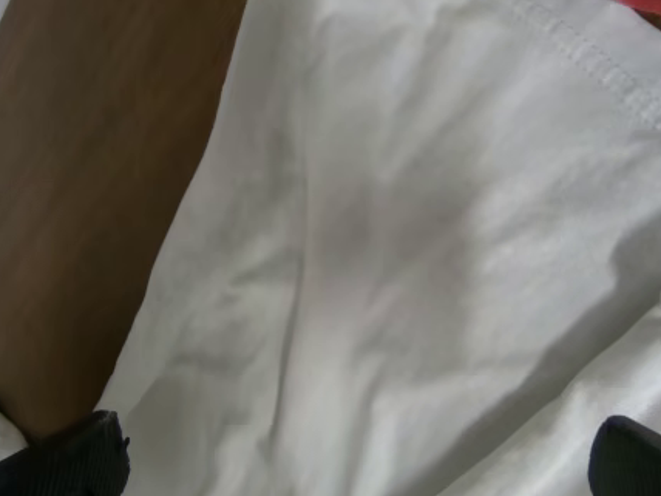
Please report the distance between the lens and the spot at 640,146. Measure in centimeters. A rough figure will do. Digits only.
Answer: 14
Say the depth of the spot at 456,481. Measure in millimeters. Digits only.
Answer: 193
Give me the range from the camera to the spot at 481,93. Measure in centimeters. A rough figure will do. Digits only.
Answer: 17
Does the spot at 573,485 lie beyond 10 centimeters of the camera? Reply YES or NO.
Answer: YES
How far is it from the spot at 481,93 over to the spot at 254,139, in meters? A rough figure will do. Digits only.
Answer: 0.10
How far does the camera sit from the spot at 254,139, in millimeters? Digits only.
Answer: 226
